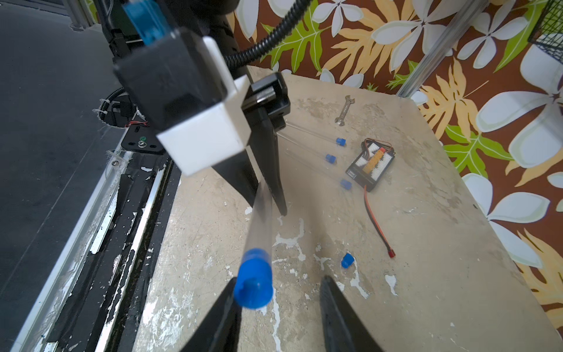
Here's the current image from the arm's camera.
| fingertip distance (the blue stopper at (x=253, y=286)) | 0.020 m |
